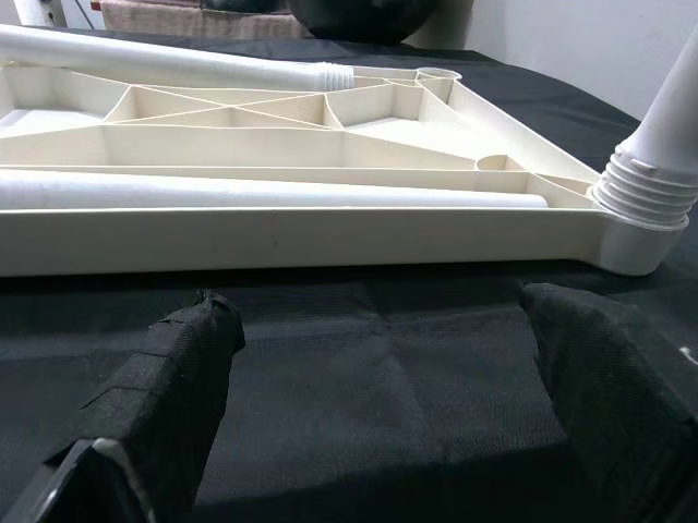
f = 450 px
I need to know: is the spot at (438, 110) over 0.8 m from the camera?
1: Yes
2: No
2
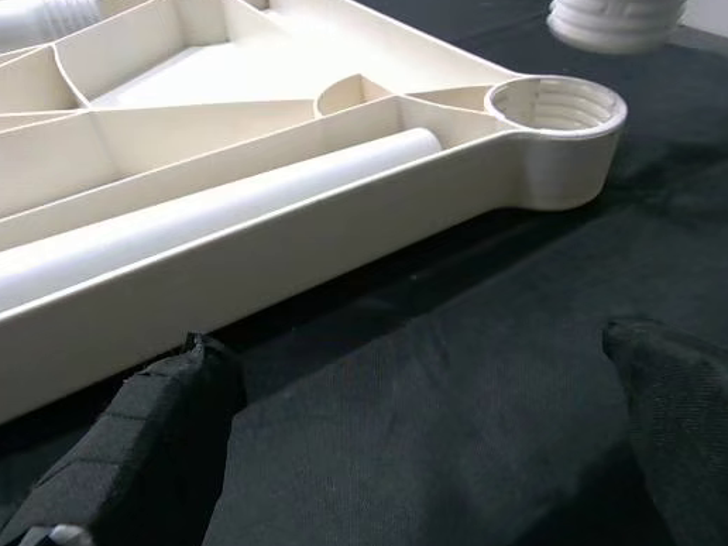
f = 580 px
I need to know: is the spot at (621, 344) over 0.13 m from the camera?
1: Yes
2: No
2
